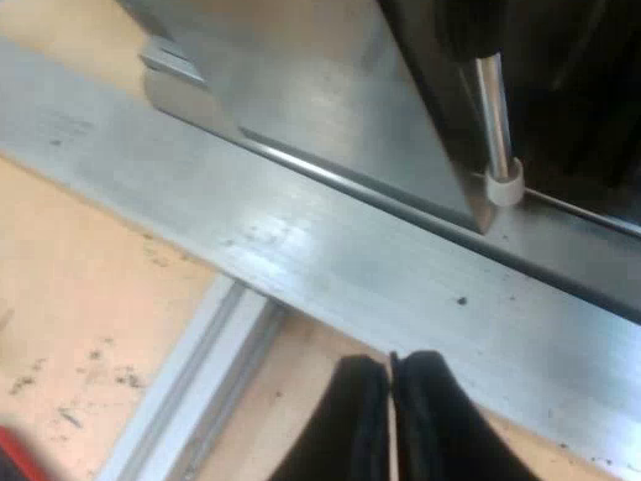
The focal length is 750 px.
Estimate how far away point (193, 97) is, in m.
0.33
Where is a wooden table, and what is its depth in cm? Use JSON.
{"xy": [67, 294], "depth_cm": 37.0}
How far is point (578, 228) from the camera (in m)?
0.27
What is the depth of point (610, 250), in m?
0.27
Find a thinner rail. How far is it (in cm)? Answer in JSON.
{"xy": [190, 393], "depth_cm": 31.6}
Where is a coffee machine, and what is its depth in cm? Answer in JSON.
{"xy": [314, 72], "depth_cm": 23.2}
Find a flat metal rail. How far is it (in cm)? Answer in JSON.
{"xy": [450, 294], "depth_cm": 27.9}
